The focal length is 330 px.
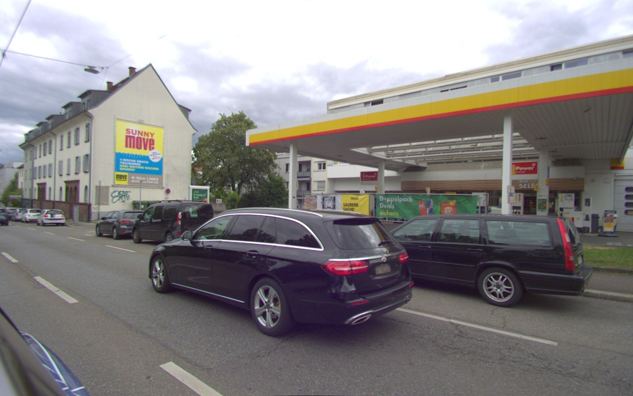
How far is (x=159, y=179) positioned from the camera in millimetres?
37144

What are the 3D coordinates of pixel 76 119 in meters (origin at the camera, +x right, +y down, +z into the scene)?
(-25.23, -8.02, 35.36)

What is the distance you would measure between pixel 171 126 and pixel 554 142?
36.0 meters

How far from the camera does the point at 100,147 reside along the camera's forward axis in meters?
32.8

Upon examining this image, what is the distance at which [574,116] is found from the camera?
12162 mm

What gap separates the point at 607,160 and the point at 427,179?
12071 millimetres

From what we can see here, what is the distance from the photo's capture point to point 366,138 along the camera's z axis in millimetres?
17596

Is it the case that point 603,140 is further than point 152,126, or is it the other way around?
point 152,126

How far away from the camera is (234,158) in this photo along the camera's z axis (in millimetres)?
39776

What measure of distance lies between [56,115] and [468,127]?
52.4 meters

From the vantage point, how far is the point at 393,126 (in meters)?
14.6

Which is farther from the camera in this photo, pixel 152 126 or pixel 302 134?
pixel 152 126

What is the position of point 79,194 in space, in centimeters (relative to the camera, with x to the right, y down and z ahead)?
(-2476, -22, 3510)

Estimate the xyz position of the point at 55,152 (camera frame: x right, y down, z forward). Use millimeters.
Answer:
(-33237, -5629, 42699)

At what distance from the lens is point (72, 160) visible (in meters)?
37.4

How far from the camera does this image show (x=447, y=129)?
15.0m

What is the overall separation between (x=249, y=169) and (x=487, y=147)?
95.2 feet

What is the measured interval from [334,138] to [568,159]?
688 inches

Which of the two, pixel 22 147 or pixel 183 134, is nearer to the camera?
pixel 183 134

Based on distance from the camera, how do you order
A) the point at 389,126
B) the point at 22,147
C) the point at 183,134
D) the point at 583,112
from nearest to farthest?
1. the point at 583,112
2. the point at 389,126
3. the point at 183,134
4. the point at 22,147

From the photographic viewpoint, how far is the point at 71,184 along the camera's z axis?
37.0 metres

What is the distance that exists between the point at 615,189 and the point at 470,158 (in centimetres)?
933

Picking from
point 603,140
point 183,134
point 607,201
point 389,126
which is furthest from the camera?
point 183,134
